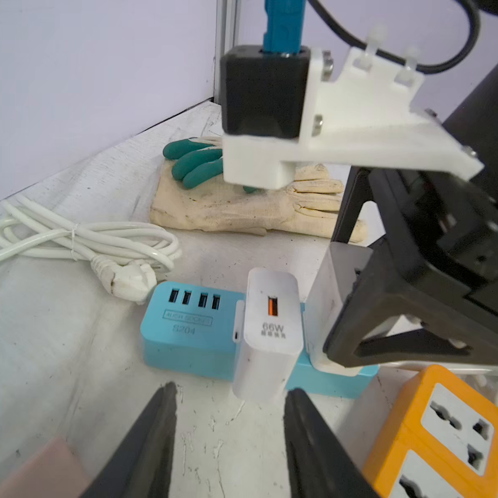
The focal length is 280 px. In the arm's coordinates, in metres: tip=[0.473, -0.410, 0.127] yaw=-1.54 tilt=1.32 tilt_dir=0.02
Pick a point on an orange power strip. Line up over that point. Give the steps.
Orange power strip: at (441, 430)
Spot straight below the gripper: (225, 478)
Offset right in the image ≈ 0.125 m
Offset up in the image ≈ 0.017 m
Image right, in the arm's axes = (cos(yaw), sin(yaw)) = (cos(-1.54), sin(-1.54)) = (0.031, -1.000)
Image up, in the arm's axes = (-sin(yaw), cos(yaw)) = (1.000, 0.031)
Move = offset right × image right + offset up × image up = 0.125 × (0.031, -1.000) + 0.017 × (1.000, 0.031) = (0.021, -0.124) m
Target = tip + move = (0.473, -0.410) + (0.021, -0.124) = (0.494, -0.534) m
Length of the move = √(0.021² + (-0.124)²) = 0.126 m
Already lined up (within 0.02 m)? 0.126 ≥ 0.02, so no
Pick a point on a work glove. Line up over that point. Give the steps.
Work glove: at (231, 206)
Spot straight below the gripper: (225, 478)
Offset right in the image ≈ 0.001 m
Offset up in the image ≈ 0.226 m
Image right, in the arm's axes = (cos(yaw), sin(yaw)) = (cos(-1.54), sin(-1.54)) = (0.031, -1.000)
Image up, in the arm's axes = (-sin(yaw), cos(yaw)) = (1.000, 0.031)
Move = offset right × image right + offset up × image up = 0.001 × (0.031, -1.000) + 0.226 × (1.000, 0.031) = (0.226, 0.006) m
Target = tip + move = (0.473, -0.410) + (0.226, 0.006) = (0.699, -0.404) m
Length of the move = √(0.226² + 0.006²) = 0.226 m
Already lined up (within 0.02 m)? 0.226 ≥ 0.02, so no
